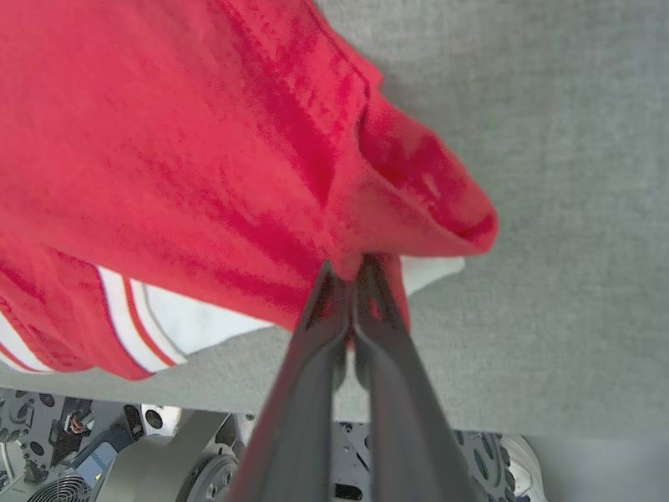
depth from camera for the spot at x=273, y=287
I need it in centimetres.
approximately 14.0 cm

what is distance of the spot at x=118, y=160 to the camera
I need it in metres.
approximately 0.143 m

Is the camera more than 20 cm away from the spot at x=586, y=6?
nope

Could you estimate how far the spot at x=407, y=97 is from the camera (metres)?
approximately 0.119 m

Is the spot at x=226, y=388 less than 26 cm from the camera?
yep

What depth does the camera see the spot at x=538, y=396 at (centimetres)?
approximately 14.9 cm

